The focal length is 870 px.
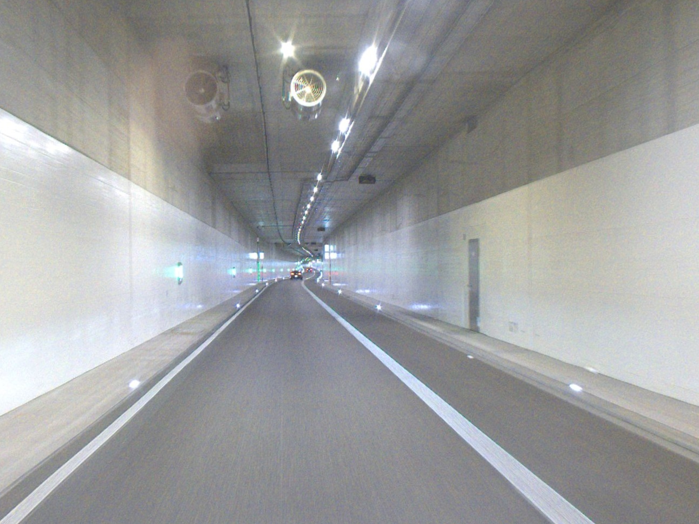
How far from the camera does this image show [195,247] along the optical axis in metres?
27.8

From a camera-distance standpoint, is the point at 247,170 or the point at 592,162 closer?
the point at 592,162

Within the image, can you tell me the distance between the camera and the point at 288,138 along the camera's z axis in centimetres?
2910

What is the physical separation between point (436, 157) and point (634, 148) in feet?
49.5

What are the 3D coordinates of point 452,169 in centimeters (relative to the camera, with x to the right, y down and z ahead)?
(286, -244, 2434)

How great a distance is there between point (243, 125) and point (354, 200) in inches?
744

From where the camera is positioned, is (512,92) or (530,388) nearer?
(530,388)

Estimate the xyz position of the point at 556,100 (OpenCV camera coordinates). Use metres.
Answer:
(3.51, -2.61, 15.04)

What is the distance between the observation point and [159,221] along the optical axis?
65.0 ft

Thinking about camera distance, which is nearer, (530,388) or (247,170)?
(530,388)

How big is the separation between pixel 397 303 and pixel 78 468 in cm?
3033

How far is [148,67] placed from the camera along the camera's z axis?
18.5 metres

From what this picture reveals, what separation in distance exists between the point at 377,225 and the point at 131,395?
33.8 meters

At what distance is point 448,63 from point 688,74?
5370 mm

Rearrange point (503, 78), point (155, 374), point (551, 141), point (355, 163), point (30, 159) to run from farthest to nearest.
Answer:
1. point (355, 163)
2. point (503, 78)
3. point (551, 141)
4. point (155, 374)
5. point (30, 159)

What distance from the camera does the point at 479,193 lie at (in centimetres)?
2103

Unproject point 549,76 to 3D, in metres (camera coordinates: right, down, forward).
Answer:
(3.48, -3.08, 15.41)

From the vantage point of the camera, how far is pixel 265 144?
97.4 feet

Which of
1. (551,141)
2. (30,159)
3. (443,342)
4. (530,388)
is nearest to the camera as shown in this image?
(30,159)

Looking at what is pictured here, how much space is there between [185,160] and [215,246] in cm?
1087

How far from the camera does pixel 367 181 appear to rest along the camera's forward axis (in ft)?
112

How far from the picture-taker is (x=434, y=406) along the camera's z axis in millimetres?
10177

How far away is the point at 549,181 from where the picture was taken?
1548cm
